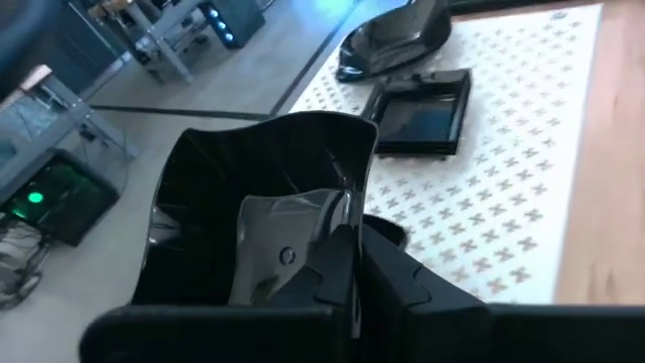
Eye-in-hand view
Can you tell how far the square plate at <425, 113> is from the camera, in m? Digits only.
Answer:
0.206
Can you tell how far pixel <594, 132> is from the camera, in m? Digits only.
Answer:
0.318
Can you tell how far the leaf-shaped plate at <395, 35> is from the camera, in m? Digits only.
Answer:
0.258
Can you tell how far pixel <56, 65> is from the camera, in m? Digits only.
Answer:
3.328
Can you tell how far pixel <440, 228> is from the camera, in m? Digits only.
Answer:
0.173
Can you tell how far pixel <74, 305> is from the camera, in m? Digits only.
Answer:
1.797
